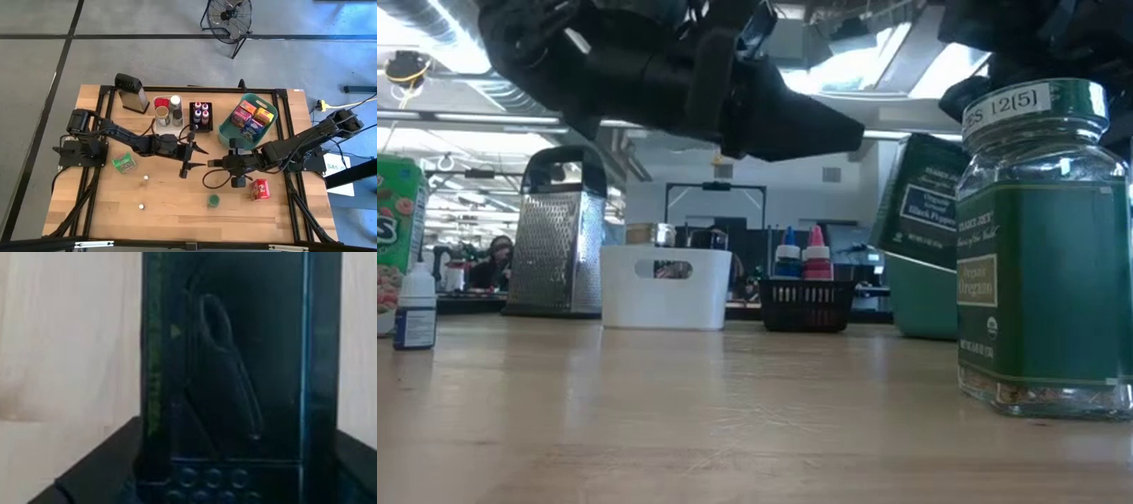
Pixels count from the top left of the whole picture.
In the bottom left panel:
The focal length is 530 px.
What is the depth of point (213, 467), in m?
0.081
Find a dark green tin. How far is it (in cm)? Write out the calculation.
Location: (236, 330)
Endpoints: (141, 335), (339, 341)
Apparent size = sqrt((339 - 141)^2 + (341 - 335)^2) = 198 px
Real size: about 3.0 cm
Depth = focal length * real size / apparent size = 530 * 3.0 / 198 = 8.0 cm
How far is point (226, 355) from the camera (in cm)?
8.0
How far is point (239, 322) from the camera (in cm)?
8.0
